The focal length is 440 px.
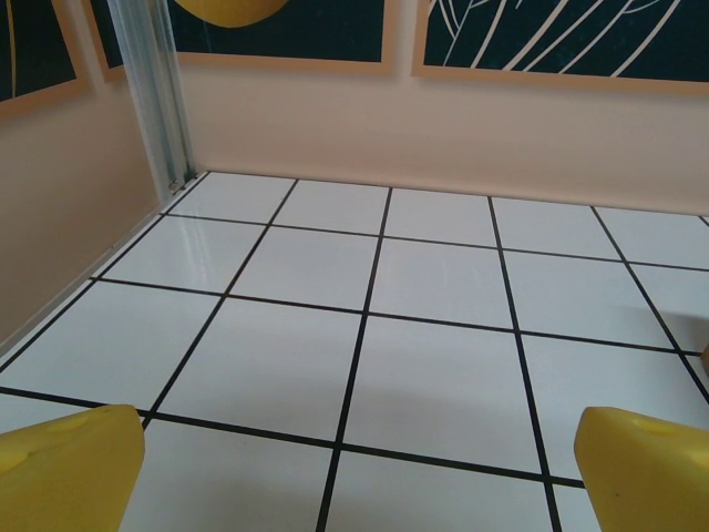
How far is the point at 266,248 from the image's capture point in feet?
1.17

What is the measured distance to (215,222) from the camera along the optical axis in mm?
392

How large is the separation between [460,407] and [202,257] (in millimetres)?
224

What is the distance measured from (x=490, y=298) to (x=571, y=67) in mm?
252

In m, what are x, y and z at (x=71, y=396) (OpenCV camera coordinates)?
(-0.152, 0.069, 0.235)

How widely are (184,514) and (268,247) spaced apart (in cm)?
21.2

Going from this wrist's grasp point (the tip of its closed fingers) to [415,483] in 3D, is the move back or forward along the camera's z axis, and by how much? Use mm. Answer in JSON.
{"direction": "forward", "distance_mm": 106}

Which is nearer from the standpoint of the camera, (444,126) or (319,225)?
(319,225)

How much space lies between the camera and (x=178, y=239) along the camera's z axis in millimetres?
366

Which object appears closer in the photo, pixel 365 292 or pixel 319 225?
pixel 365 292

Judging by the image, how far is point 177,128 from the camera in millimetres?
487

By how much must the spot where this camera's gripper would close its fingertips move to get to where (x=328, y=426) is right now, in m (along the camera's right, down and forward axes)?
(-0.014, 0.047, 0.131)

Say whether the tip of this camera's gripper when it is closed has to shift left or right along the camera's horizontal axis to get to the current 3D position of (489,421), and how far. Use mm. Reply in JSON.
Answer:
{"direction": "right", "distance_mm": 70}

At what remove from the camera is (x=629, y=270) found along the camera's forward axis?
1.128 ft

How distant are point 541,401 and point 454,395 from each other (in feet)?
0.15

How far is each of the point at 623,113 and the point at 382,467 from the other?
0.41m

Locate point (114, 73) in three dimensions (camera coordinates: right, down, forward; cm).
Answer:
(-22.7, -18.6, 41.5)

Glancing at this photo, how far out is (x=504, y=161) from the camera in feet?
1.51

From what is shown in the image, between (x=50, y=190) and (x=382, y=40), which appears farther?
(x=382, y=40)

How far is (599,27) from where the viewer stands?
38.4 centimetres

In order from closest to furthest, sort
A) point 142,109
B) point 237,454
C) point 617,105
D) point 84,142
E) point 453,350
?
point 237,454 → point 453,350 → point 84,142 → point 617,105 → point 142,109

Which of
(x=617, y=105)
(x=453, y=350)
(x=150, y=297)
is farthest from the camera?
(x=617, y=105)

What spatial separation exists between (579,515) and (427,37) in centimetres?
39.5

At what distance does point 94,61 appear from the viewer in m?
0.39

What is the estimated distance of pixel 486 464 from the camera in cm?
20.9

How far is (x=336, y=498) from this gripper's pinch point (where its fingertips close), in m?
0.12

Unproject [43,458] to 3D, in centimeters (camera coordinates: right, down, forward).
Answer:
(-4.9, 3.0, 6.8)
